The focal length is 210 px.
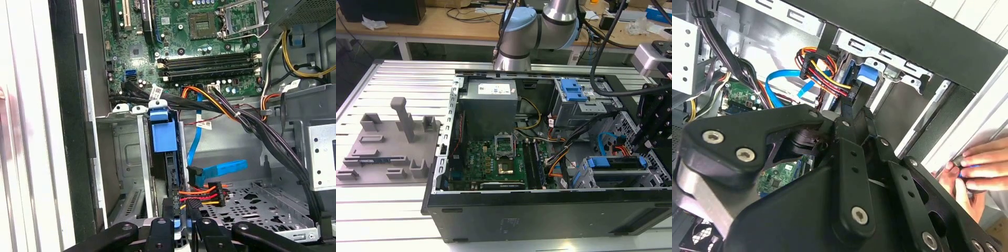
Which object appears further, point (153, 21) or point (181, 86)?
point (181, 86)

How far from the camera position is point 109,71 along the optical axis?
0.321 m

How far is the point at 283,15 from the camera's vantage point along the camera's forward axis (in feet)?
0.898

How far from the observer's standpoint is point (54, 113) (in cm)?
34.8

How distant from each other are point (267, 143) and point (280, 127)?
1.98 inches

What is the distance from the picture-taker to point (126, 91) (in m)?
0.299

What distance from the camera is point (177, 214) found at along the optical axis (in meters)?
0.185

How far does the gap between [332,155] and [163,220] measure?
17.3 centimetres

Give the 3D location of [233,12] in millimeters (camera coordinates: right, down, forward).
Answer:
(106, -185, 328)

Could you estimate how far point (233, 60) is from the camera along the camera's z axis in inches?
12.77

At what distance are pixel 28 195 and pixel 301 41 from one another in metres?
0.526

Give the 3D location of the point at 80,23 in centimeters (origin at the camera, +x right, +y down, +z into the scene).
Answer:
(-7.5, -9.1, 17.9)

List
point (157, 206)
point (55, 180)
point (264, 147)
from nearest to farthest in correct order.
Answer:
1. point (157, 206)
2. point (264, 147)
3. point (55, 180)

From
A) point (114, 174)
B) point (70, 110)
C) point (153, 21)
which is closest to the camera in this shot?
point (70, 110)

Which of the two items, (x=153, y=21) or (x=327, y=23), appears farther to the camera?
(x=327, y=23)

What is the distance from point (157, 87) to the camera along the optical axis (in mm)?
256

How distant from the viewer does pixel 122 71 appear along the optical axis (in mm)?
328

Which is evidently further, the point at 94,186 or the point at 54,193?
the point at 54,193

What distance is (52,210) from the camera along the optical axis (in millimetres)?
350

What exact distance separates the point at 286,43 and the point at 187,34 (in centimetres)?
16.7

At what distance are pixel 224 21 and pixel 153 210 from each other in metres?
0.294

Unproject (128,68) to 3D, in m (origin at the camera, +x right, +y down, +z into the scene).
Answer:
(-0.060, -0.094, 0.328)

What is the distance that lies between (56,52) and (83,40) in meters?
0.025
